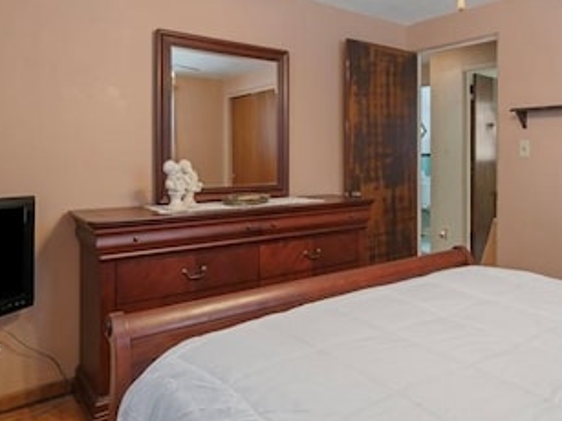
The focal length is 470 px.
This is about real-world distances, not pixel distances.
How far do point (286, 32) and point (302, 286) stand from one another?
2.04 meters

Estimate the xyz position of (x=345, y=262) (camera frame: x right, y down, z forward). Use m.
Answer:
(0.41, 0.31, 2.90)

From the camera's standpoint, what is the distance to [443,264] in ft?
6.83

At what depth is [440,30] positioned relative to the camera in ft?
11.3

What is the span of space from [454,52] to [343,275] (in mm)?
3432

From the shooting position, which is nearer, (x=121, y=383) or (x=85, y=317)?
(x=121, y=383)

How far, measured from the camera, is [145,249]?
7.38ft

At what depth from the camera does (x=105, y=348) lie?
87.9 inches

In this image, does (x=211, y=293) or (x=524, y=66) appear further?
(x=524, y=66)

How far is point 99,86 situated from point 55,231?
761mm

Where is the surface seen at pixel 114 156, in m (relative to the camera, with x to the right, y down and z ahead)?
(-0.87, -0.31, 2.61)

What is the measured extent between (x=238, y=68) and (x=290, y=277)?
4.41 feet

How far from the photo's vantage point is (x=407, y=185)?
377 cm

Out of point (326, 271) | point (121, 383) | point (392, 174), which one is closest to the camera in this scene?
point (121, 383)

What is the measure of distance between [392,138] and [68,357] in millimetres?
2564

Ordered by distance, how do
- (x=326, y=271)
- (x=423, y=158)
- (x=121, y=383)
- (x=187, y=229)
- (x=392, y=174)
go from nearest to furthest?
(x=121, y=383) < (x=187, y=229) < (x=326, y=271) < (x=392, y=174) < (x=423, y=158)

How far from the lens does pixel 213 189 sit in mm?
2920

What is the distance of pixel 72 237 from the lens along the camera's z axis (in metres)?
2.55

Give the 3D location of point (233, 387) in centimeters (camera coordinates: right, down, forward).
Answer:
(-9, 38, 110)

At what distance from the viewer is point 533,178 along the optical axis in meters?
2.95

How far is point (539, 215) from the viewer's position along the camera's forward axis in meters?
2.95

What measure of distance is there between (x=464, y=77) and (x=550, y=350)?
145 inches

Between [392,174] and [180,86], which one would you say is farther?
[392,174]
